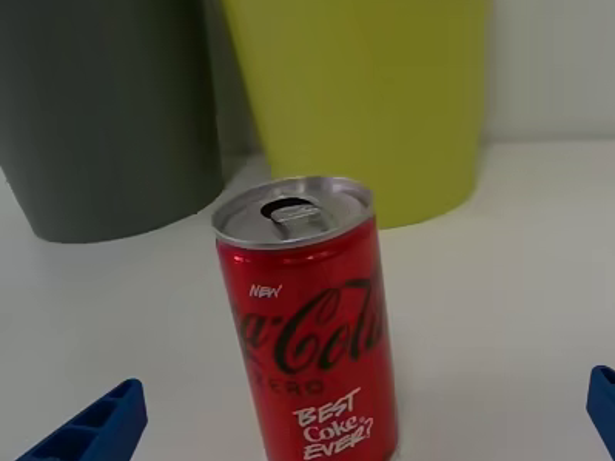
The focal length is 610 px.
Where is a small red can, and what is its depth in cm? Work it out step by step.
Position in the image: (309, 330)
Opposite edges: (241, 346), (388, 325)
Apparent size = √((388 − 241)² + (346 − 325)²) = 148 px
Actual size ≈ 4.8 cm
Depth = focal length × actual size / apparent size = 610 × 4.8 / 148 = 19.8 cm
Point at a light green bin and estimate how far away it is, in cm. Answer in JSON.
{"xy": [361, 13], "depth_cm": 34.3}
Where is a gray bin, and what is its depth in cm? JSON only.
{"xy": [102, 60], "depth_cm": 39.0}
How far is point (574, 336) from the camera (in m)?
0.283
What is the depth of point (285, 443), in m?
0.205
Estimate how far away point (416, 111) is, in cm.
38.1
